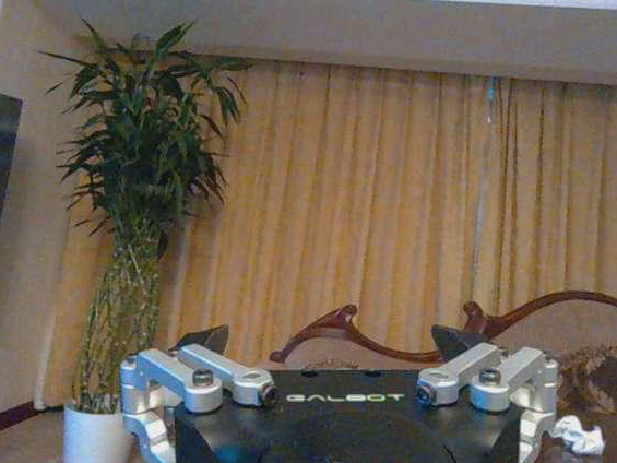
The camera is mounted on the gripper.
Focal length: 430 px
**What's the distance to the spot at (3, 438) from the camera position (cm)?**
Approx. 218.3 cm.

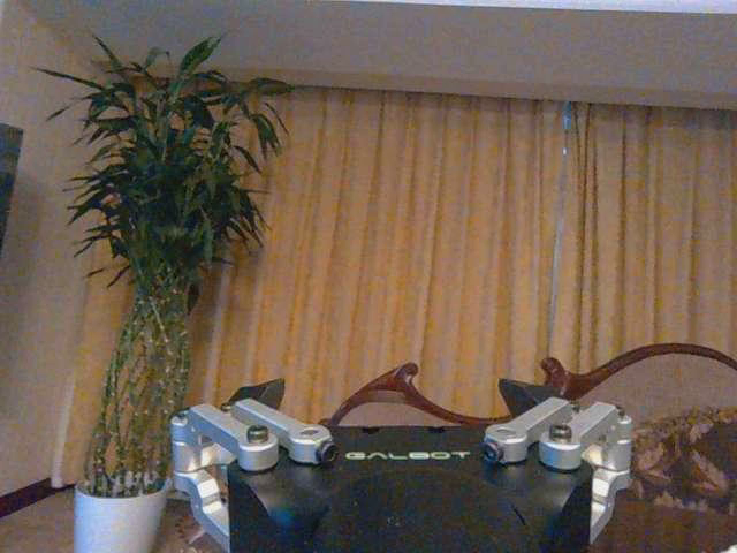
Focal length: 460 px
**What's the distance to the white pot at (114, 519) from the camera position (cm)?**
Approx. 157.2 cm.

